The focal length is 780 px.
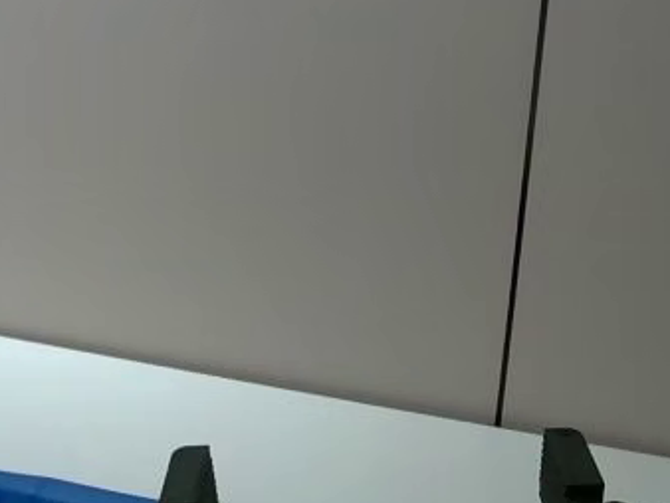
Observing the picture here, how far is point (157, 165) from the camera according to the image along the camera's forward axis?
59.1cm

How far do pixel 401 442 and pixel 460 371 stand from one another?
0.226ft

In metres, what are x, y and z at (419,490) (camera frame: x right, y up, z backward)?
(0.055, -0.154, -0.500)

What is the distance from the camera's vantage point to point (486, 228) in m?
0.525

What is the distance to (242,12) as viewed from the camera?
0.528 metres

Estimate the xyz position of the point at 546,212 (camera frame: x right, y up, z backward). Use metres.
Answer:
(0.138, 0.025, -0.508)

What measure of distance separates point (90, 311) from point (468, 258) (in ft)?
1.067

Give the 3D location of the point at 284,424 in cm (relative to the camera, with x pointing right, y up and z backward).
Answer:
(-3.6, -12.6, -56.7)

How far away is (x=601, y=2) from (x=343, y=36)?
0.161m

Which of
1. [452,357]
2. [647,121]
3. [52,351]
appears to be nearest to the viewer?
[647,121]

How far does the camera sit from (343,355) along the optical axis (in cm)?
59.6

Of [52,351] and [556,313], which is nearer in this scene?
[556,313]

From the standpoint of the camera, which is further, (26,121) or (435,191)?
(26,121)

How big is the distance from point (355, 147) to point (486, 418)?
8.75 inches

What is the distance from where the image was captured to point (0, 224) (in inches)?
25.90

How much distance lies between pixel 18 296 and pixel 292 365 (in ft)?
0.830

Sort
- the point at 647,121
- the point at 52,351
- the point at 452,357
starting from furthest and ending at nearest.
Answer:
the point at 52,351
the point at 452,357
the point at 647,121

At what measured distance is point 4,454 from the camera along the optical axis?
530 millimetres

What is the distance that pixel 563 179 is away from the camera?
1.629ft

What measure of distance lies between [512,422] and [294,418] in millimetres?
160

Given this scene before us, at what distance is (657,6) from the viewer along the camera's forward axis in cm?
44.6

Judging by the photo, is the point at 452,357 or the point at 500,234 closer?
the point at 500,234

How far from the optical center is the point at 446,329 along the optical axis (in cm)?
56.1
